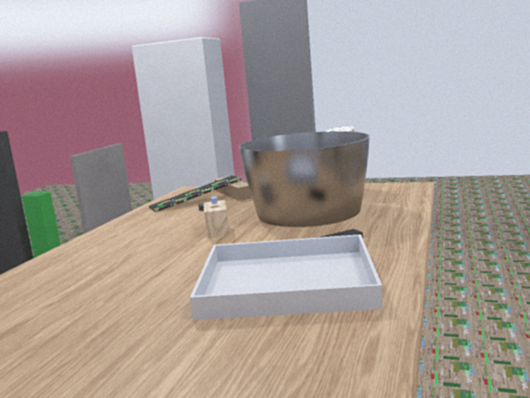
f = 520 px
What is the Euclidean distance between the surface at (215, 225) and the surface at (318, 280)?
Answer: 26.7 cm
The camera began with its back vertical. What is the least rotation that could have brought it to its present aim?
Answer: 13 degrees
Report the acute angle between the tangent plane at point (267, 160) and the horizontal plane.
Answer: 84 degrees
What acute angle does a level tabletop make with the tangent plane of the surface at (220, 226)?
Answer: 90 degrees
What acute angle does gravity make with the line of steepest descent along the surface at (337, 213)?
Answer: 12 degrees
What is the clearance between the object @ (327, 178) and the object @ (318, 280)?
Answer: 13.6 cm
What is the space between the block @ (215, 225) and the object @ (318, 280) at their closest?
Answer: 12.2 cm
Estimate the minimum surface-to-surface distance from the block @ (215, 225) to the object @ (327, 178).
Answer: 4.9 cm
